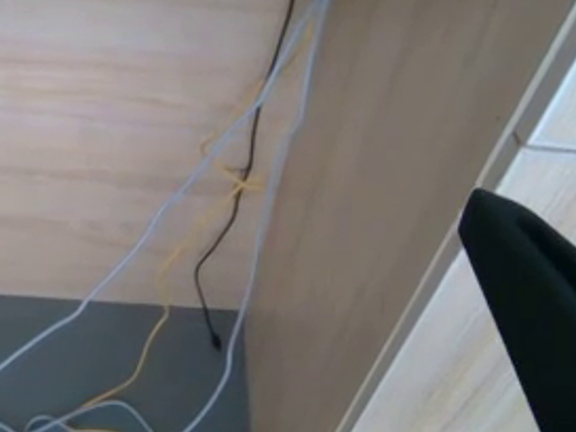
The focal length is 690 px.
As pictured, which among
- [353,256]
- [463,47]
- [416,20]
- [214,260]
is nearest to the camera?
[463,47]

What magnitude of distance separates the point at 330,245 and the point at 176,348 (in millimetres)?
461

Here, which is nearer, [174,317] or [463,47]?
[463,47]

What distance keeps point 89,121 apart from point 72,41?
12.1cm

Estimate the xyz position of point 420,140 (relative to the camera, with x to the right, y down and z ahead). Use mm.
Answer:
(99, -58, 579)

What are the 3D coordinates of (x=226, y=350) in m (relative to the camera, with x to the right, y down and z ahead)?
(-0.103, 0.224, 1.144)

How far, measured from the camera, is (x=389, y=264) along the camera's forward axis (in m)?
0.618

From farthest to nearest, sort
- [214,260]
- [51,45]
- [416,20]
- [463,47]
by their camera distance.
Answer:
[214,260], [51,45], [416,20], [463,47]

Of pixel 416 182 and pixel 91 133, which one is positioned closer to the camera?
pixel 416 182

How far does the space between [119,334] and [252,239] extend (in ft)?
0.884

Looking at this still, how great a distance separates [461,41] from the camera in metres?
0.528

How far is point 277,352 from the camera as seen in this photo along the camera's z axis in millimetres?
943

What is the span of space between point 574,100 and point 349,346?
1.154 feet

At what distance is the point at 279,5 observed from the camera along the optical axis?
0.820 meters

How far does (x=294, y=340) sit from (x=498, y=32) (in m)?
0.488

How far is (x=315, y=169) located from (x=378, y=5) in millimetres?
212

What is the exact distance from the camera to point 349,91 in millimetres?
739

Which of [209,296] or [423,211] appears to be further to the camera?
[209,296]

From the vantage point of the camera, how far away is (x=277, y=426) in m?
0.916

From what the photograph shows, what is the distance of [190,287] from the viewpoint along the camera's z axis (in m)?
1.157

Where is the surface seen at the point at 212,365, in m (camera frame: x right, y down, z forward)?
(-0.124, 0.244, 1.119)

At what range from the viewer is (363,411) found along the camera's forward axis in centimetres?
64.4

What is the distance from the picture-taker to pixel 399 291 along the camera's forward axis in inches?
23.45
